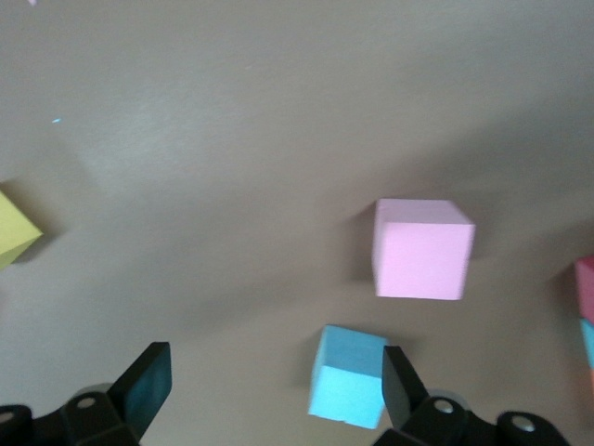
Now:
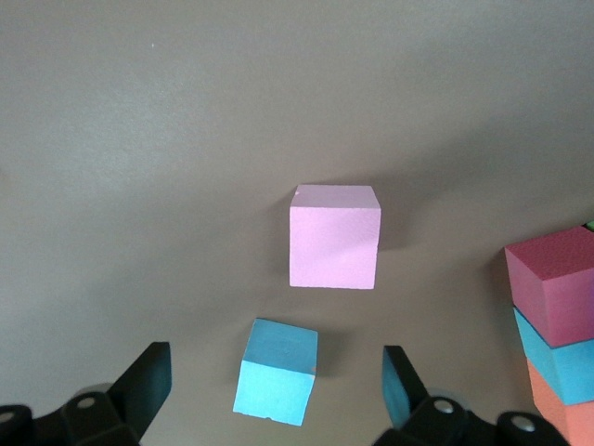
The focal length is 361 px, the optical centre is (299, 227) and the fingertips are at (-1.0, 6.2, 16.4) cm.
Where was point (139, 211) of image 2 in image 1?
[219, 216]
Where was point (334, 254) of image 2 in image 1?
[423, 267]
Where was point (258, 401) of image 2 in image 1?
[334, 405]
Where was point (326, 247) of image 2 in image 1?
[415, 261]
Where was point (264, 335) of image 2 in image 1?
[338, 341]
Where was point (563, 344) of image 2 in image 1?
out of view
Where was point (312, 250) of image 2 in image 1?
[402, 263]
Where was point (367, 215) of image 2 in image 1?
[456, 230]
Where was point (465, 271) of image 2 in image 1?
[537, 283]
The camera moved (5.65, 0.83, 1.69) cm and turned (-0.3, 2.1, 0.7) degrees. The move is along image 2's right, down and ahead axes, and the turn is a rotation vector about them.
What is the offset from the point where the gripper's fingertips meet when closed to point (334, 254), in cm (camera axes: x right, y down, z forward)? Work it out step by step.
Same point in image 1: (423, 267)
Lens distortion: small
Without the rotation = (423, 267) rotated by (0.3, -2.1, -0.7) degrees = (409, 263)
Parallax in x = 409 - 334 = 75 px
Pixels from centre = 409 - 299 = 110 px
Depth = (focal length * move right - pixels from centre * move ahead) / parallax = (361 * 5.65 - 110 * 1.69) / 75 = (2039.65 - 185.9) / 75 = 1853.75 / 75 = 24.7 cm
Right of the camera = (x - centre x) * depth / focal length = (334 - 299) * 24.7 / 361 = 2.4 cm
Down from the camera = (y - centre y) * depth / focal length = (254 - 227) * 24.7 / 361 = 1.8 cm
Offset = (right, down, depth) - fingertips = (2.4, 1.8, 24.7) - (-1.0, 6.2, 16.4) = (3.4, -4.4, 8.3) cm
Between the fingers? no
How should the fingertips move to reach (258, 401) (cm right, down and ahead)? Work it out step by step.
Same point in image 1: (334, 405)
Lens distortion: small
Without the rotation = (334, 405) rotated by (0.3, -2.1, -0.7) degrees = (323, 402)
Parallax in x = 323 - 258 = 65 px
Pixels from centre = 323 - 299 = 24 px
Depth = (focal length * move right - pixels from centre * move ahead) / parallax = (361 * 5.65 - 24 * 1.69) / 65 = (2039.65 - 40.56) / 65 = 1999.09 / 65 = 30.8 cm
Right of the camera ≈ -3.6 cm
Down from the camera ≈ 15.0 cm
Offset = (right, down, depth) - fingertips = (-3.6, 15.0, 30.8) - (-1.0, 6.2, 16.4) = (-2.6, 8.8, 14.4) cm
Between the fingers? no
